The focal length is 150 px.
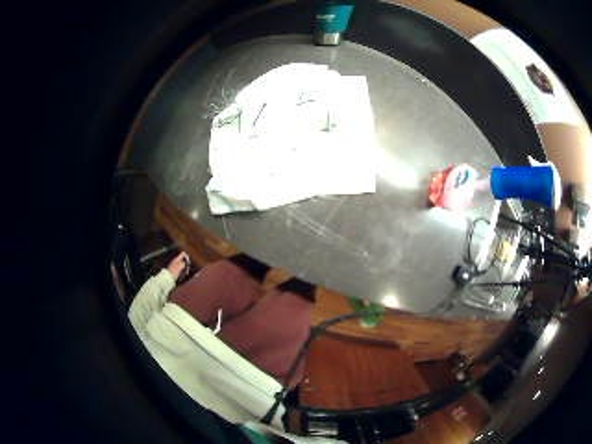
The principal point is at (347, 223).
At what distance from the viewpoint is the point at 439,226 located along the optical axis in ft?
0.986
